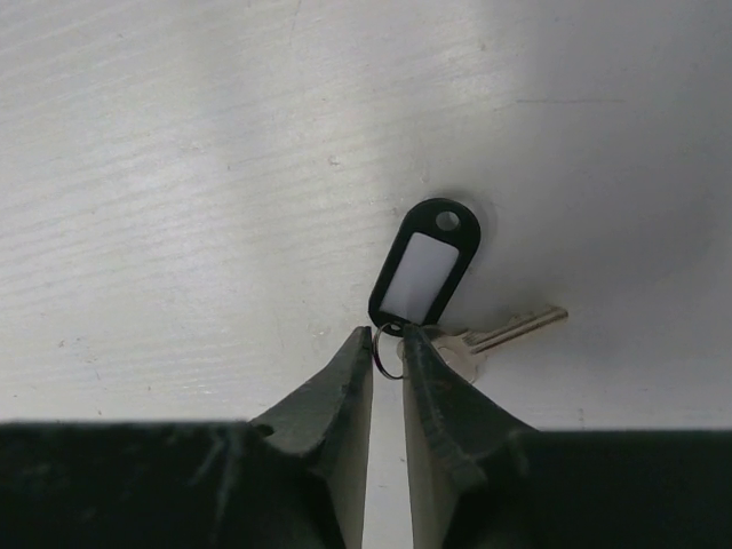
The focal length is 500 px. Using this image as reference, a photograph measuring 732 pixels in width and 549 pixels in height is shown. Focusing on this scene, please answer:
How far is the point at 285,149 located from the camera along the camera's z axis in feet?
0.474

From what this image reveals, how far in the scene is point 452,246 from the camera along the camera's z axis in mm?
137

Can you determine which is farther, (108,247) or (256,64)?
(108,247)

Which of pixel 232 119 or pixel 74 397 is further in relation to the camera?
pixel 74 397

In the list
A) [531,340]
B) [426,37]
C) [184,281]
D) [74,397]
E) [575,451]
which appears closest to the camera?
[575,451]

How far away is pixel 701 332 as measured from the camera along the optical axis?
5.03 inches

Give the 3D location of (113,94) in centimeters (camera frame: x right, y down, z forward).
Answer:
(-7.7, -5.5, 15.5)

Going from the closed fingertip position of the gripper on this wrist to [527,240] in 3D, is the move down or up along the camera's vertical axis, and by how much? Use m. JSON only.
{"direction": "up", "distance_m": 0.028}

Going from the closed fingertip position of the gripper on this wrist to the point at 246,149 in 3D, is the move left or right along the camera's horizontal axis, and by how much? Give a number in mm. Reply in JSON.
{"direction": "left", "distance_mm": 42}

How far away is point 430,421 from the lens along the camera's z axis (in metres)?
0.078

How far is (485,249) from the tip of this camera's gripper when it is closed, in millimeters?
39

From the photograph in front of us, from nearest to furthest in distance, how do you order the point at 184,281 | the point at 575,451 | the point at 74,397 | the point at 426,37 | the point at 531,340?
the point at 575,451, the point at 426,37, the point at 531,340, the point at 184,281, the point at 74,397

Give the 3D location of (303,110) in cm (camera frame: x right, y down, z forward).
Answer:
(-1.7, -4.6, 13.8)

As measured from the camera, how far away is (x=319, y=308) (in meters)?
0.163

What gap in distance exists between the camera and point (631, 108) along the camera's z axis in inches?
4.45

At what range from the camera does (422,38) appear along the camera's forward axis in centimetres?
12.1

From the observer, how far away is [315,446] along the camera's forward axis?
0.063 meters

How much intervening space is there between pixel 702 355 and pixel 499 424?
0.294ft

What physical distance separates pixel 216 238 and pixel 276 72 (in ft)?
0.187

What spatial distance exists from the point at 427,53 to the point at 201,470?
0.116 meters

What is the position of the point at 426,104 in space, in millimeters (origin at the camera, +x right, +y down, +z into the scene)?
(16, -44, 127)

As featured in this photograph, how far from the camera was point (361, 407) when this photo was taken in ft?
0.340

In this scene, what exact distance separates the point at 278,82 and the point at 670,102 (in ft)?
0.325

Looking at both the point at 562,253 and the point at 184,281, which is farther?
the point at 184,281

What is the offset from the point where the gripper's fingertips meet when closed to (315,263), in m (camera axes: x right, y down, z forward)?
(-0.022, -0.023, 0.008)

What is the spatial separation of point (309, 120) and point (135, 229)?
0.254ft

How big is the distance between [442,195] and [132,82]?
0.325ft
